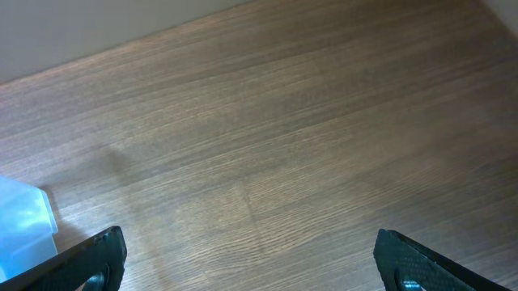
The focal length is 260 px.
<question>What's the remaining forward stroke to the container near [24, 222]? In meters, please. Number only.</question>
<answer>0.168</answer>
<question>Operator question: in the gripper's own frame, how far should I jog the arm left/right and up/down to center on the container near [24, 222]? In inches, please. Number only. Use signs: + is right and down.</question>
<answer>-10.9, 5.5</answer>
